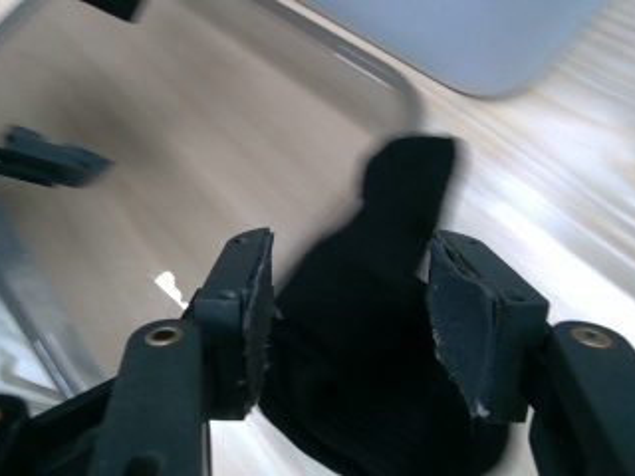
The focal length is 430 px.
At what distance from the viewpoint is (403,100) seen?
22.4cm

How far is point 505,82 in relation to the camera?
0.20 meters

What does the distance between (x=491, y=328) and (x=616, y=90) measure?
19.0 centimetres

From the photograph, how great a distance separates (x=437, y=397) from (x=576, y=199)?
106mm

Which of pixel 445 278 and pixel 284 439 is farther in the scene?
pixel 284 439

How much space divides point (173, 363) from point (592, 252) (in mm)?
182

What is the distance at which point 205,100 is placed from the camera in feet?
0.83

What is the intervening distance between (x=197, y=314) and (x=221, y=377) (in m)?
0.01

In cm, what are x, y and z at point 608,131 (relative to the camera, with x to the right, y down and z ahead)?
(13.2, -4.8, 19.6)

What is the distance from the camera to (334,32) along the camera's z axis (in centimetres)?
24.7

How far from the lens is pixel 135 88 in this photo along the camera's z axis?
0.889 feet

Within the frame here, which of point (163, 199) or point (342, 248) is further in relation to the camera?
point (163, 199)

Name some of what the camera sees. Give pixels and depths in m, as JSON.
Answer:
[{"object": "black cloth", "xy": [380, 328], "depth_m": 0.187}]

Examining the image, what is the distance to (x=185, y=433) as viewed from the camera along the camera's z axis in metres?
0.05

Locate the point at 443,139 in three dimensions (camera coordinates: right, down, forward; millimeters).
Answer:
(62, -48, 211)

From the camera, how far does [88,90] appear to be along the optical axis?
28.0cm

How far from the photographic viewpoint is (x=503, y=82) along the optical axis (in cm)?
20.5

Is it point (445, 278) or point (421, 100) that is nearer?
point (445, 278)
